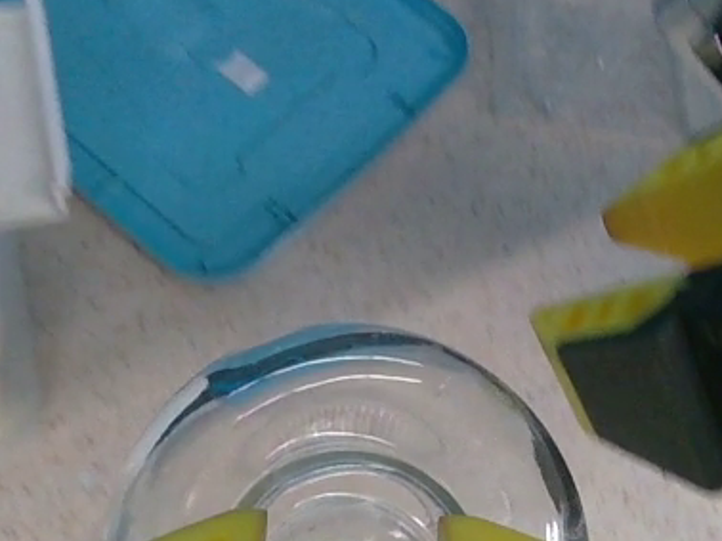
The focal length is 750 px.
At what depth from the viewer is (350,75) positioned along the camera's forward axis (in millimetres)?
456

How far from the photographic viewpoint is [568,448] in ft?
1.263

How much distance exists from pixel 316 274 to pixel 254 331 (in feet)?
0.153

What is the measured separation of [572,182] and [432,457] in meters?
0.367

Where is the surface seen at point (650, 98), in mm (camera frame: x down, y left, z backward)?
(-112, -188, -488)

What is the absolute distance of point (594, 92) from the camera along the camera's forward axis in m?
0.483

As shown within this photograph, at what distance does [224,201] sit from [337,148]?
7.4 centimetres

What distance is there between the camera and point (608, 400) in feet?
0.642

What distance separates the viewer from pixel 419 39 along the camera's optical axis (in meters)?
0.475

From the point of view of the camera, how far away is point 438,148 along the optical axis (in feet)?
1.476

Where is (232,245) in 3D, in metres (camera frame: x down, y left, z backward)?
(-0.013, 0.069, -0.400)

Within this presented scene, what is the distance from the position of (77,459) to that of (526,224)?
27.3cm

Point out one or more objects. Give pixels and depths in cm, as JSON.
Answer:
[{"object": "speckled table", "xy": [535, 190], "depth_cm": 44.7}, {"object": "conical flask", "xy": [354, 457], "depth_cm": 11.3}]

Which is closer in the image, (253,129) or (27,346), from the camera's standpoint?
(27,346)

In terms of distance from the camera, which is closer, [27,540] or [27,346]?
[27,540]

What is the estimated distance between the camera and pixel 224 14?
46.2 cm

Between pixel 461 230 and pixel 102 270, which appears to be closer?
pixel 102 270

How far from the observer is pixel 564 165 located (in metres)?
0.458
